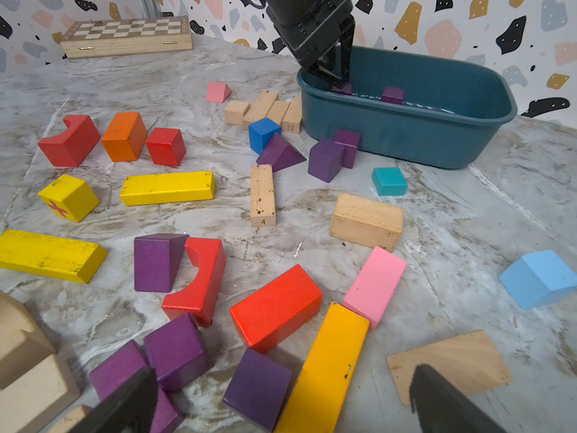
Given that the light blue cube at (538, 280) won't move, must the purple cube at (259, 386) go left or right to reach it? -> Right.
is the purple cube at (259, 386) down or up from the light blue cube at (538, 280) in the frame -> Down.
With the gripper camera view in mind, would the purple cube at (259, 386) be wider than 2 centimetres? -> Yes.
